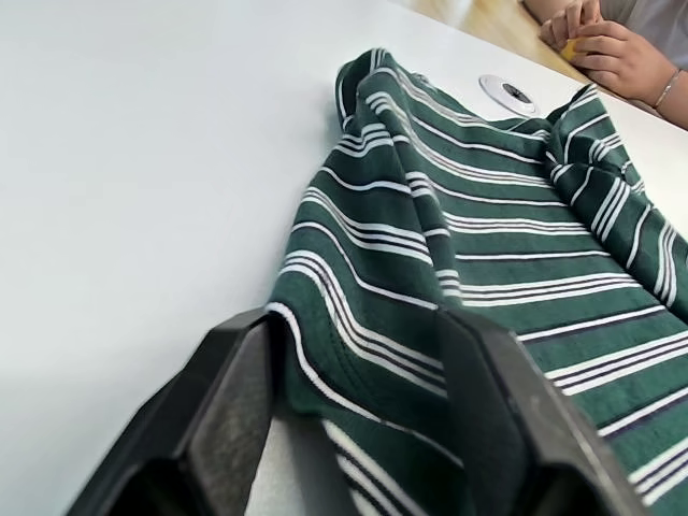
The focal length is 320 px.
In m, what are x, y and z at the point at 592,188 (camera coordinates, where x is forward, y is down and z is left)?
(0.184, -0.053, -0.137)

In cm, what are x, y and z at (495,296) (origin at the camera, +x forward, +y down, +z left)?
(12.9, 0.6, -5.8)

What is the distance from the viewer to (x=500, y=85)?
0.937ft

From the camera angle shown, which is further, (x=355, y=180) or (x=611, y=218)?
(x=611, y=218)

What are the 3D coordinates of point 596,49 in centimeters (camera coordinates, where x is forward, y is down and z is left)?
(47.3, -34.2, -36.2)

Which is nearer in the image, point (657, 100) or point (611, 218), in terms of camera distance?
point (611, 218)

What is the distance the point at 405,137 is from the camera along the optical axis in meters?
0.141

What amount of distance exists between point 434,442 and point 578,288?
0.110 m

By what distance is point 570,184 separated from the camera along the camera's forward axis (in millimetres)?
192

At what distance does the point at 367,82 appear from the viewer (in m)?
0.152

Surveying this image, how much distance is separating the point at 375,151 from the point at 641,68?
59.4 cm

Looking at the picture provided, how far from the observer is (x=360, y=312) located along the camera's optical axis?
102mm

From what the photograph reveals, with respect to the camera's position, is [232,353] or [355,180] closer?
[232,353]

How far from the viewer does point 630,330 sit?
14.1 cm

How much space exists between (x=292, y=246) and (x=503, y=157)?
6.29 inches

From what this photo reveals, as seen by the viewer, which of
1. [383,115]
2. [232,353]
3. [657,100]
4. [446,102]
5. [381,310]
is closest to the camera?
[232,353]

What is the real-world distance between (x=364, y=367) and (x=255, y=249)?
0.060 m

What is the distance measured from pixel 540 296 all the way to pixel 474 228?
0.133 feet

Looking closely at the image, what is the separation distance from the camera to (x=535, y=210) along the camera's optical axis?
7.08 inches

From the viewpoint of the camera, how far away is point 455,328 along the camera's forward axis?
80 mm

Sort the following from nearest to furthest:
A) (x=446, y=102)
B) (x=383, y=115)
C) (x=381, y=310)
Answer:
(x=381, y=310)
(x=383, y=115)
(x=446, y=102)

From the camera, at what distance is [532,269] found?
0.146m
